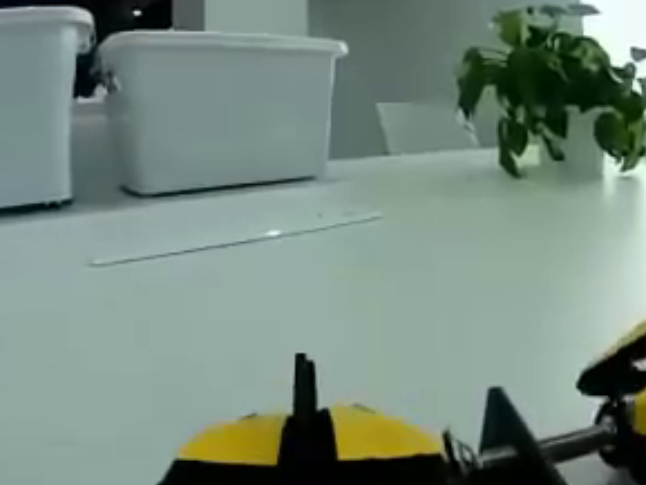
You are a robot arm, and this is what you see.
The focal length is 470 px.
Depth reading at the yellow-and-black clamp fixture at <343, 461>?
0.084m
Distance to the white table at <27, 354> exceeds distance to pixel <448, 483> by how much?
0.126m
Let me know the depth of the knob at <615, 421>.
0.101m
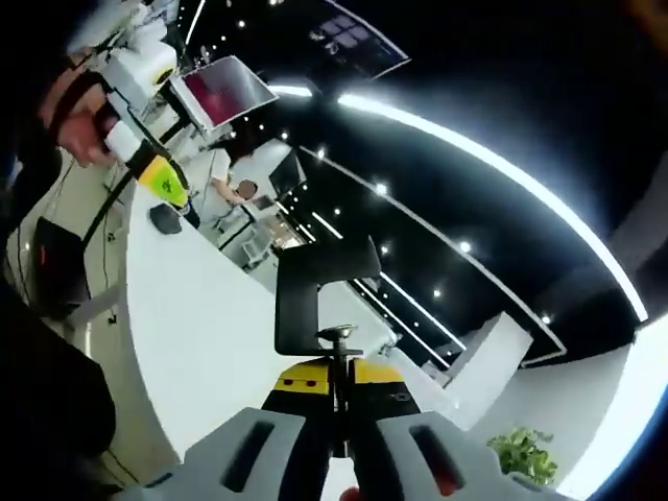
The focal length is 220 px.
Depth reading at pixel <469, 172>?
2.153m
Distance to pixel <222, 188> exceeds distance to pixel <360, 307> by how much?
0.498m
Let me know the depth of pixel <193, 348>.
0.186m
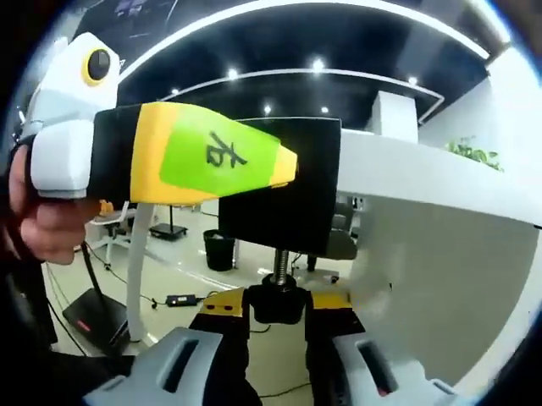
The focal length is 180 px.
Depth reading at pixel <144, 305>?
0.682m
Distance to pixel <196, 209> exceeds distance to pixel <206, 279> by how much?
2.229m
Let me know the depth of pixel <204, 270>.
1.284m
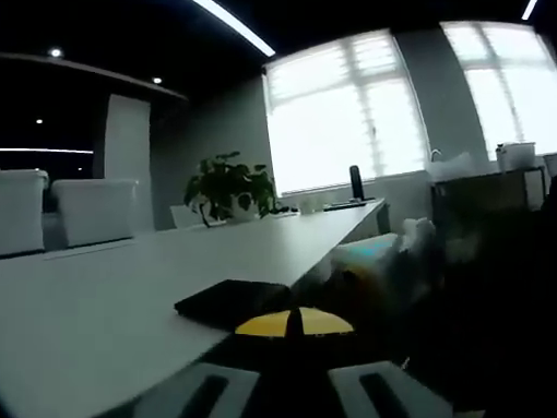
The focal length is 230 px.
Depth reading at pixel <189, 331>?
0.099m
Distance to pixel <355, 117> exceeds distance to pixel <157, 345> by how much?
2.187m
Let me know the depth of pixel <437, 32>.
1.624m
